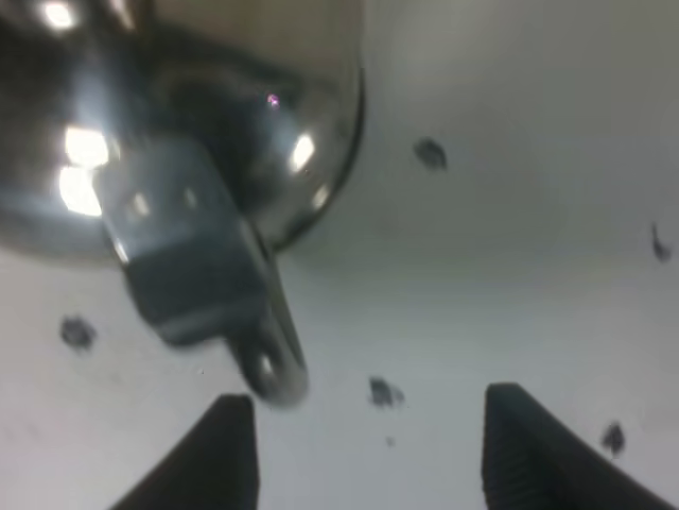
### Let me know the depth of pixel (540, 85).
About 184 millimeters from the camera.

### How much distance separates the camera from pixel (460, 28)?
Roughly 181 millimeters from the viewpoint.

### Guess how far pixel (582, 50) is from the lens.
Around 185 millimeters.

